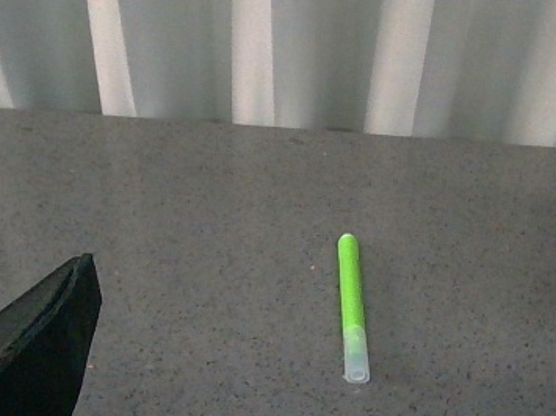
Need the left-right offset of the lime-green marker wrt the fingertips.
right by 38 mm

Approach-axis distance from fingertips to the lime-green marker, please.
249 mm

